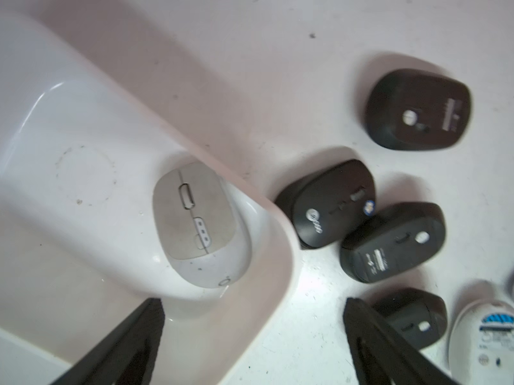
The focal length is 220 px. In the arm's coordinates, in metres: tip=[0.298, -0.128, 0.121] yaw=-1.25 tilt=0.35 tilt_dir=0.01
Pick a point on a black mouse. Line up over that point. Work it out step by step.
Black mouse: pixel (327, 203)
Going straight down, the gripper lands at: (241, 242)
Offset right in the image ≈ 0.071 m
Offset up in the image ≈ 0.027 m
Image right, in the arm's axes = (cos(yaw), sin(yaw)) = (cos(-1.25), sin(-1.25)) = (0.315, -0.949)
Image up, in the arm's axes = (-sin(yaw), cos(yaw)) = (0.949, 0.315)
Move = offset right * image right + offset up * image up = 0.071 * (0.315, -0.949) + 0.027 * (0.949, 0.315) = (0.048, -0.059) m
Target = tip + move = (0.298, -0.128) + (0.048, -0.059) = (0.346, -0.187) m
Distance to move = sqrt(0.048^2 + (-0.059)^2) = 0.076 m
Lined up already (within 0.02 m)? 0.076 >= 0.02, so no
